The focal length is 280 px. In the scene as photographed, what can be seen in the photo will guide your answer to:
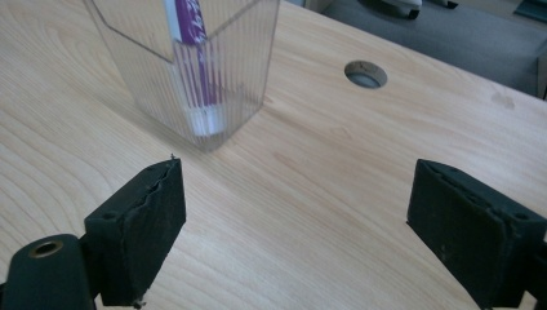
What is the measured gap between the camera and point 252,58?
8.14 inches

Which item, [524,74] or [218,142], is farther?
[524,74]

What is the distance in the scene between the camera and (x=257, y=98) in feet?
0.84

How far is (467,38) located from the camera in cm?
157.3

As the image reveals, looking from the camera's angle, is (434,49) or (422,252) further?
(434,49)

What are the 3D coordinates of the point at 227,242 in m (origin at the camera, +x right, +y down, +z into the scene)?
(-0.032, 0.062, 0.198)

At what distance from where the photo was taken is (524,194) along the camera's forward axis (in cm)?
24.3

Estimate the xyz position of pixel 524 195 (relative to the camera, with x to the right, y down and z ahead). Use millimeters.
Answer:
(219, 36, 242)

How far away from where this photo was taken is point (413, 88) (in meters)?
0.31

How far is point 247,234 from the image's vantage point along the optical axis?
202 mm

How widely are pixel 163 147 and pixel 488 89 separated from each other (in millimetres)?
360

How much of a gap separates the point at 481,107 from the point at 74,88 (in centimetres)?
42.3

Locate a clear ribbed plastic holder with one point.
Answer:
(195, 71)

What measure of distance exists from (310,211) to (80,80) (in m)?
0.26

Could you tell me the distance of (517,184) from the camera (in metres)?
0.25

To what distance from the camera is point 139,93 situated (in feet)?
0.77

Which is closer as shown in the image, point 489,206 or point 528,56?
point 489,206

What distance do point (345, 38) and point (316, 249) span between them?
0.918 feet
